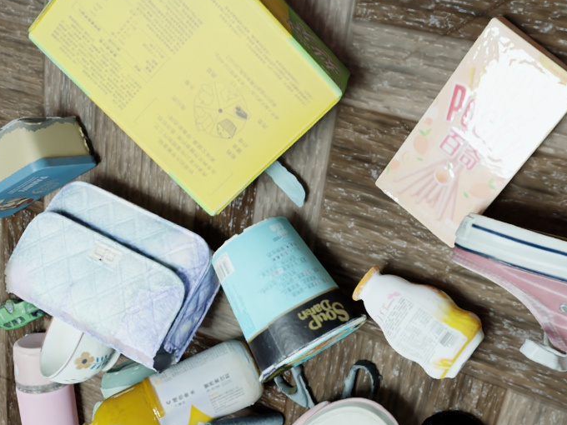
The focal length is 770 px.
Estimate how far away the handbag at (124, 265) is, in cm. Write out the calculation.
Edges: (29, 224), (202, 320)
True size: about 19.3 cm
Size in the image = sqrt((202 - 29)^2 + (320 - 224)^2) = 198 px
Distance from the camera = focal length * true size / size in the image = 770 * 19.3 / 198 = 75.1 cm
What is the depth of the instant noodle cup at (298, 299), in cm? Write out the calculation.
Edges: (245, 228), (318, 353)
True size: about 12.9 cm
Size in the image = sqrt((318 - 245)^2 + (353 - 228)^2) = 145 px
Distance from the camera = focal length * true size / size in the image = 770 * 12.9 / 145 = 68.5 cm
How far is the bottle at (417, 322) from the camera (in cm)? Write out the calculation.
Edges: (360, 279), (469, 358)
True size: about 11.2 cm
Size in the image = sqrt((469 - 360)^2 + (358 - 279)^2) = 135 px
Distance from the camera = focal length * true size / size in the image = 770 * 11.2 / 135 = 63.9 cm
